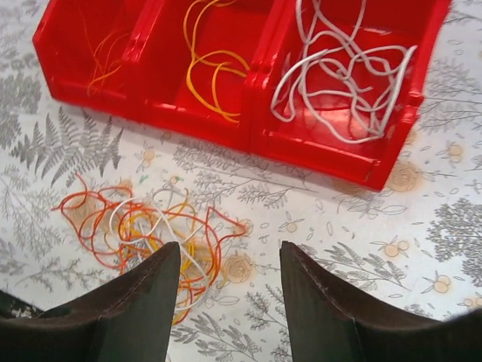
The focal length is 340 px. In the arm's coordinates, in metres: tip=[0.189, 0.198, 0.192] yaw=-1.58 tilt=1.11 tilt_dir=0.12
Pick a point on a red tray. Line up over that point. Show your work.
Red tray: at (148, 53)
Spot straight below the gripper: (280, 269)
Offset right in the picture ~ -0.106 m
Offset up in the picture ~ 0.191 m
Picture right, in the arm's axes = (cos(yaw), sin(yaw)) = (cos(-1.58), sin(-1.58)) = (-0.009, -1.000)
Picture up, in the arm's axes = (-sin(yaw), cos(yaw)) = (1.000, -0.009)
Move = offset right * picture right + offset up * picture up = -0.106 * (-0.009, -1.000) + 0.191 * (1.000, -0.009) = (0.192, 0.104) m
New position = tip + move = (0.189, 0.198) + (0.192, 0.104) = (0.381, 0.302) m
Distance to move = sqrt(0.192**2 + 0.104**2) = 0.218 m
Lined up to begin with (within 0.02 m)? 0.218 >= 0.02, so no
